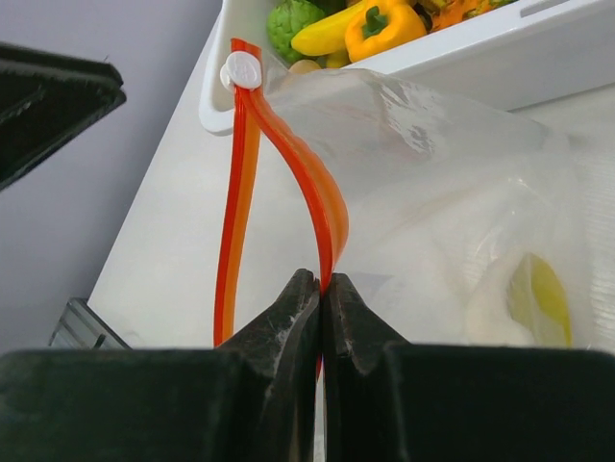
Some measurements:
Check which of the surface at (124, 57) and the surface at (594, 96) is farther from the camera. The surface at (124, 57) is the farther one.
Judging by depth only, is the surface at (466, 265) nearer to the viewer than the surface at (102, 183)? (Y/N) Y
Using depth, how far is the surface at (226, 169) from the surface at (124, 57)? Estimated: 0.280 m.
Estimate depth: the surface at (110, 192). 0.733 m.
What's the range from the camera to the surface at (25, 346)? Estimated at 0.719 m.
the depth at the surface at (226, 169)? Around 0.603 m.
